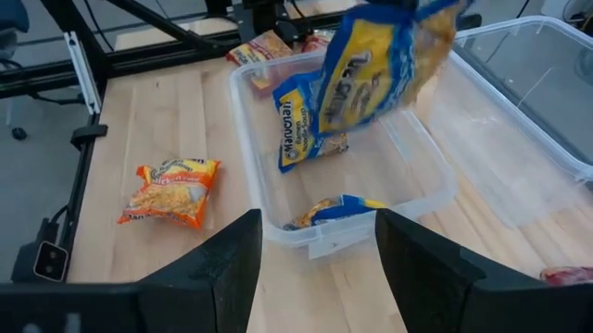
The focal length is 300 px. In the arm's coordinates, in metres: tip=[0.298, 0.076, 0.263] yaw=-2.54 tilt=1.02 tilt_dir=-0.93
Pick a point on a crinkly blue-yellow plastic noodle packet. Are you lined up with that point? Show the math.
Crinkly blue-yellow plastic noodle packet: at (392, 42)
Spot straight below the gripper: below the image
Error right in the image ≈ 0.054 m
Error up in the image ≈ 0.133 m
Image right, in the arm's axes = (cos(yaw), sin(yaw)) = (cos(-2.54), sin(-2.54)) = (-0.824, -0.566)
Image up, in the arm's axes = (-sin(yaw), cos(yaw)) = (0.566, -0.824)
Move = error right × image right + error up × image up = 0.054 × (-0.824, -0.566) + 0.133 × (0.566, -0.824) = (0.031, -0.140) m
Target = tip + move = (0.298, 0.076) + (0.031, -0.140) = (0.329, -0.064) m
Distance to move = √(0.031² + (-0.140)²) = 0.143 m
Lined up (within 0.02 m)? 0.143 ≥ 0.02, so no
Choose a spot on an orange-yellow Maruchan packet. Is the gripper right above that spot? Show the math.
Orange-yellow Maruchan packet: at (170, 198)
Spot straight below the gripper: below the image
Error right in the image ≈ -0.191 m
Error up in the image ≈ 0.162 m
Image right, in the arm's axes = (cos(yaw), sin(yaw)) = (cos(-2.54), sin(-2.54)) = (-0.824, -0.566)
Image up, in the arm's axes = (-sin(yaw), cos(yaw)) = (0.566, -0.824)
Move = error right × image right + error up × image up = -0.191 × (-0.824, -0.566) + 0.162 × (0.566, -0.824) = (0.249, -0.025) m
Target = tip + move = (0.298, 0.076) + (0.249, -0.025) = (0.547, 0.051) m
Distance to move = √(0.249² + (-0.025)²) = 0.250 m
Lined up (within 0.02 m)? 0.250 ≥ 0.02, so no
